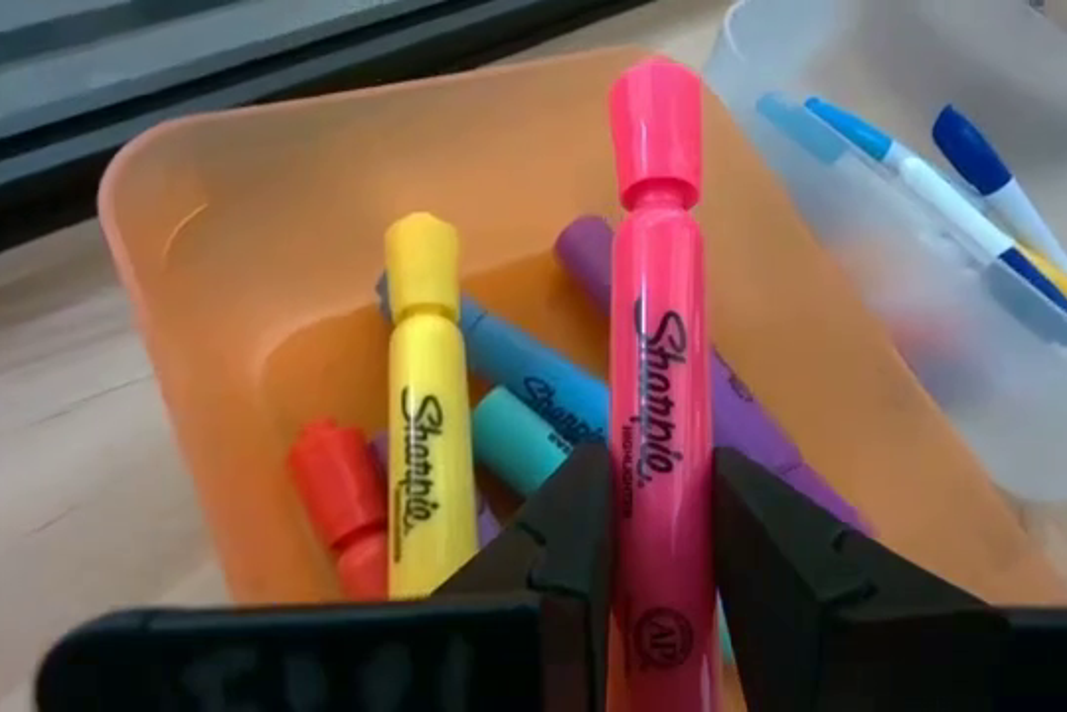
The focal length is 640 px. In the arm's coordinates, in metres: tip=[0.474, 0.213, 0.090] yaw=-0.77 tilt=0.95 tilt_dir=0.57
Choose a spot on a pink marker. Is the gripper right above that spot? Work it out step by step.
Pink marker: at (658, 347)
Where the gripper would land: (669, 473)
Offset right in the picture ≈ -0.008 m
Offset up in the picture ≈ 0.013 m
Picture right, in the arm's axes = (cos(yaw), sin(yaw)) = (cos(-0.77), sin(-0.77)) = (0.718, -0.696)
Picture up, in the arm's axes = (-sin(yaw), cos(yaw)) = (0.696, 0.718)
Move = offset right × picture right + offset up × picture up = -0.008 × (0.718, -0.696) + 0.013 × (0.696, 0.718) = (0.003, 0.015) m
Target = tip + move = (0.474, 0.213) + (0.003, 0.015) = (0.477, 0.228) m
Length of the move = √(0.003² + 0.015²) = 0.015 m
Lined up (within 0.02 m)? 0.015 < 0.02, so yes
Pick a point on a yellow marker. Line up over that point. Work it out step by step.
Yellow marker: at (431, 451)
Where the gripper would land: (669, 473)
Offset right in the picture ≈ -0.039 m
Offset up in the picture ≈ 0.011 m
Picture right, in the arm's axes = (cos(yaw), sin(yaw)) = (cos(-0.77), sin(-0.77)) = (0.718, -0.696)
Picture up, in the arm's axes = (-sin(yaw), cos(yaw)) = (0.696, 0.718)
Move = offset right × picture right + offset up × picture up = -0.039 × (0.718, -0.696) + 0.011 × (0.696, 0.718) = (-0.020, 0.035) m
Target = tip + move = (0.474, 0.213) + (-0.020, 0.035) = (0.454, 0.248) m
Length of the move = √((-0.020)² + 0.035²) = 0.040 m
Lined up already (within 0.02 m)? 0.040 ≥ 0.02, so no
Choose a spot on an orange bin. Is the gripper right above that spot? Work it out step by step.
Orange bin: at (255, 194)
Where the gripper would land: (669, 473)
Offset right in the picture ≈ -0.083 m
Offset up in the picture ≈ 0.059 m
Picture right, in the arm's axes = (cos(yaw), sin(yaw)) = (cos(-0.77), sin(-0.77)) = (0.718, -0.696)
Picture up, in the arm's axes = (-sin(yaw), cos(yaw)) = (0.696, 0.718)
Move = offset right × picture right + offset up × picture up = -0.083 × (0.718, -0.696) + 0.059 × (0.696, 0.718) = (-0.019, 0.100) m
Target = tip + move = (0.474, 0.213) + (-0.019, 0.100) = (0.455, 0.313) m
Length of the move = √((-0.019)² + 0.100²) = 0.102 m
Lined up (within 0.02 m)? 0.102 ≥ 0.02, so no
